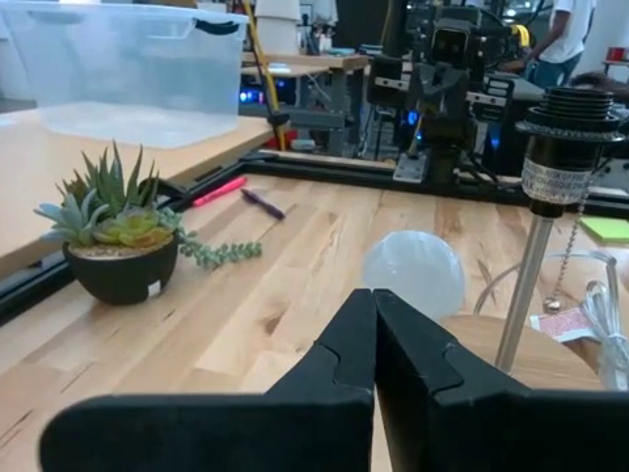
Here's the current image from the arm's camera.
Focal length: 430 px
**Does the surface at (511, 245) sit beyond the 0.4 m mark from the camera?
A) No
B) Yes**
B)

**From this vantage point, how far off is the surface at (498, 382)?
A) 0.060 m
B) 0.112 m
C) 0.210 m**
A)

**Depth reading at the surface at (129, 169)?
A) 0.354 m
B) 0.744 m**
B)

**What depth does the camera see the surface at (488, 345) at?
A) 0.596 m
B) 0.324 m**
B)

